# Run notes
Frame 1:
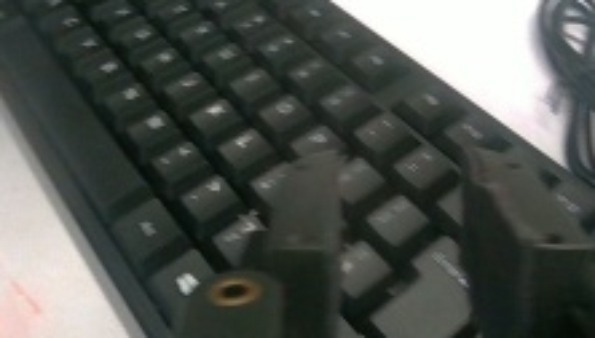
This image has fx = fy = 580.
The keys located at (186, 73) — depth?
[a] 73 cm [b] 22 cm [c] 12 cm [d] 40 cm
b
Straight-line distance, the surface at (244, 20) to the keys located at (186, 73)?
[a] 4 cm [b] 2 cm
a
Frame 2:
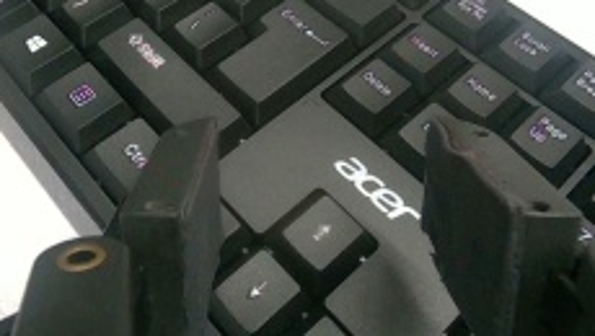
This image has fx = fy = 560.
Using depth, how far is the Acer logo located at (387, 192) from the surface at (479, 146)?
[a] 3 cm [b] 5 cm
b
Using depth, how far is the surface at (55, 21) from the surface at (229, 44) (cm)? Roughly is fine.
5 cm
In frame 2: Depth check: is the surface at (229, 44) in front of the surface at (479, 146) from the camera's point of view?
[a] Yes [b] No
b
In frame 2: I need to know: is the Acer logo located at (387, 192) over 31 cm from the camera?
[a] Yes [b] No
b
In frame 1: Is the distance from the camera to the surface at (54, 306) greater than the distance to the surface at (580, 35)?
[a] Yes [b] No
b
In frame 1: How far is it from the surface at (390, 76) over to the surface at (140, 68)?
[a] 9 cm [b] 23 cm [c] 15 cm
a
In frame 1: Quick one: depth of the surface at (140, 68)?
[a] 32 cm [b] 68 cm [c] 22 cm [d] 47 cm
c
